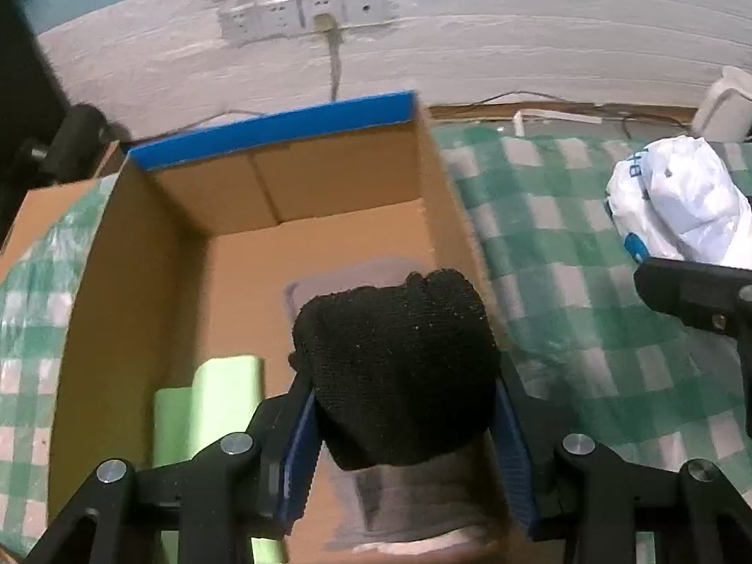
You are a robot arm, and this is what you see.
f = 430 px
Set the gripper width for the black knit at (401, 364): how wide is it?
The span of the black knit at (401, 364) from edge to edge is 1.9 in.

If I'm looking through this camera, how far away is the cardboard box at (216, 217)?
The cardboard box at (216, 217) lies at roughly 13.6 in from the camera.

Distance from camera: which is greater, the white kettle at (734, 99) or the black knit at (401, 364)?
Seen from the camera, of the white kettle at (734, 99) and the black knit at (401, 364) the further one is the white kettle.

